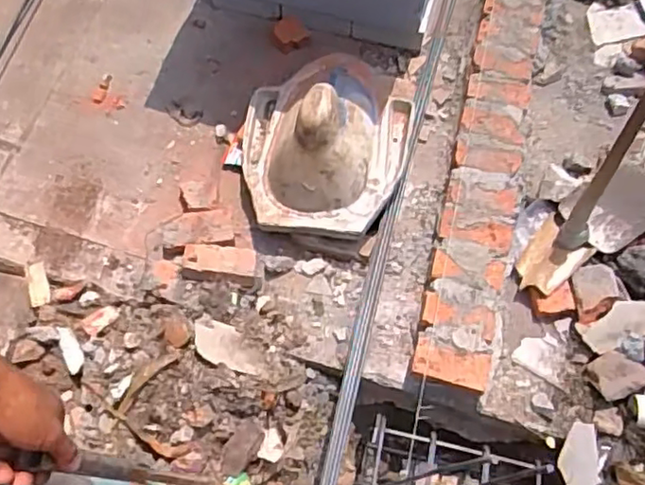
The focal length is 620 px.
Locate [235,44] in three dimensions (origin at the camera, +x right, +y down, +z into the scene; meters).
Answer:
(-0.240, -0.541, 1.714)

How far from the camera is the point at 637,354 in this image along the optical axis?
1290mm

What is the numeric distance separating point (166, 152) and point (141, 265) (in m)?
0.30

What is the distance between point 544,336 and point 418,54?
81.4cm

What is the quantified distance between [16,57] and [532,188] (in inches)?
59.11

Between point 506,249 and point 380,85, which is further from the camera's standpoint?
point 380,85

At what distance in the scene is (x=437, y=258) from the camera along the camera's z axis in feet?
4.58

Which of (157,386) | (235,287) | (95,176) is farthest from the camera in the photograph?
(95,176)

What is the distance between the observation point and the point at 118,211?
58.85 inches

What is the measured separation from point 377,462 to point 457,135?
810mm

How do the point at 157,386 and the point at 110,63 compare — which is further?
the point at 110,63

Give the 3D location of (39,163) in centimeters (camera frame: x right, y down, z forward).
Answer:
(-69.5, -19.4, 153.4)

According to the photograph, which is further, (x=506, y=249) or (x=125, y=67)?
(x=125, y=67)

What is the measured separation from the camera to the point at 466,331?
1297 mm

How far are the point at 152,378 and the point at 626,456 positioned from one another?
0.94m

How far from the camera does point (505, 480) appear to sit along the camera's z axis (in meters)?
1.40

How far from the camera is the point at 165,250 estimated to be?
1.42 metres

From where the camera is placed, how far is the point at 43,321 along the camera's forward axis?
1.38m

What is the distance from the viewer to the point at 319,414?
4.579 feet

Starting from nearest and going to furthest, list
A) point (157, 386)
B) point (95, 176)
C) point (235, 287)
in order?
1. point (157, 386)
2. point (235, 287)
3. point (95, 176)

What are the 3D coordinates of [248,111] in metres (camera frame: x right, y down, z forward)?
(-0.183, -0.322, 1.538)

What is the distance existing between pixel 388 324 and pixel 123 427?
584 millimetres

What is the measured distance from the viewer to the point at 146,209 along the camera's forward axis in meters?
1.50
